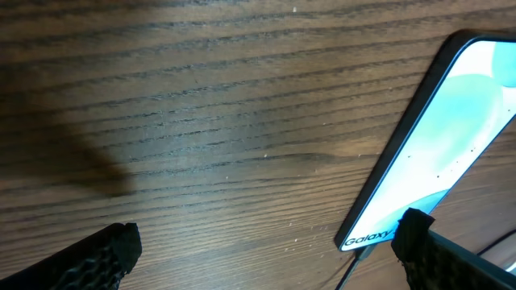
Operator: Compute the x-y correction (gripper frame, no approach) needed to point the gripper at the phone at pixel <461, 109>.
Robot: right: 10.1 cm and up: 3.2 cm
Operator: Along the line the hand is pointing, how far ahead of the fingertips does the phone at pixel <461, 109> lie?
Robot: 5.2 cm
